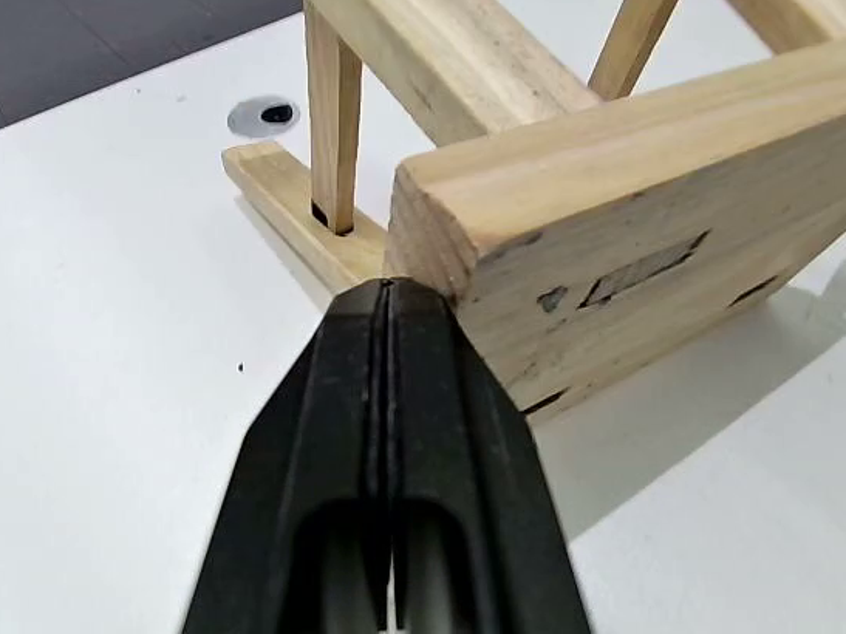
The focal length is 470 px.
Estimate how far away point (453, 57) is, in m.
0.110
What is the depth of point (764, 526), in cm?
19.4
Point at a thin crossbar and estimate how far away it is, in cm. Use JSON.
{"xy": [330, 116], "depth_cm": 18.9}
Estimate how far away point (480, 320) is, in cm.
9.0
